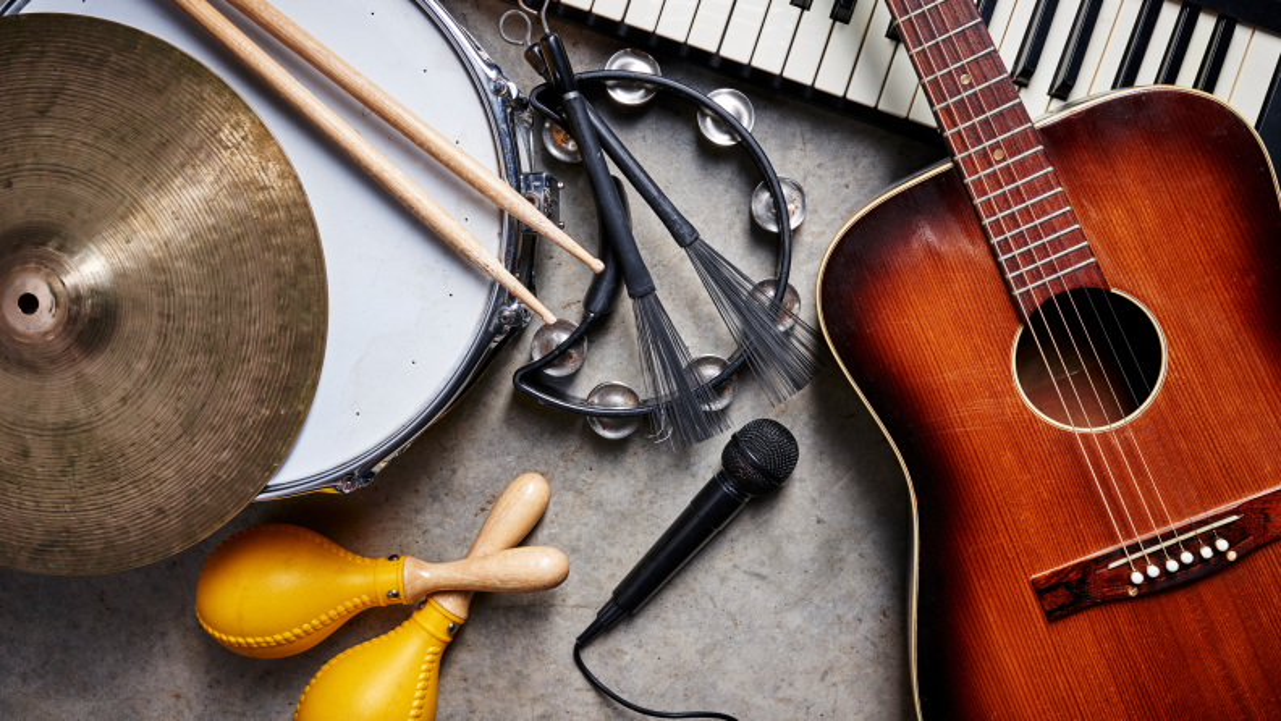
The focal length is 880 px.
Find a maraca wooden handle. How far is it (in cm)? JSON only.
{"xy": [489, 573], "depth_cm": 62.0}
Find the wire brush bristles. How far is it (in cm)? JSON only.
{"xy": [760, 325], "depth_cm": 65.7}
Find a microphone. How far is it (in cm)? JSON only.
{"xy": [706, 514], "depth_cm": 64.4}
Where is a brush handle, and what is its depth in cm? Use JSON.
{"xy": [597, 168], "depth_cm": 58.8}
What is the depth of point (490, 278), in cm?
56.7
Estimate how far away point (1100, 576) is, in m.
0.55
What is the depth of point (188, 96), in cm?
49.5
